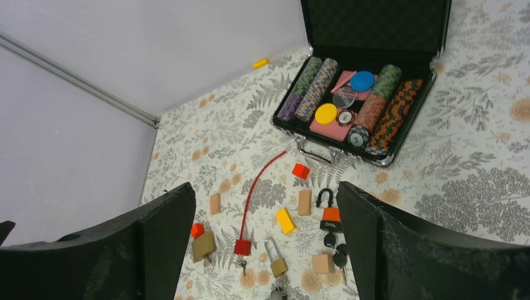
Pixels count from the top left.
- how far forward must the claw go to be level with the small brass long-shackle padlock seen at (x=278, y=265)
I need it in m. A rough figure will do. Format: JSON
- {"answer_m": 0.09}
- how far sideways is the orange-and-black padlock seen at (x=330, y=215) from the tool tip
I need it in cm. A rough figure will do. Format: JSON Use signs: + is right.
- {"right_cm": 12}
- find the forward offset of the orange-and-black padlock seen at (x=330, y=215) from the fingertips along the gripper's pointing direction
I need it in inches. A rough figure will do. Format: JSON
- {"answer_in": 6}
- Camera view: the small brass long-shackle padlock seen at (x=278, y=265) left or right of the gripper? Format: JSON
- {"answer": "right"}
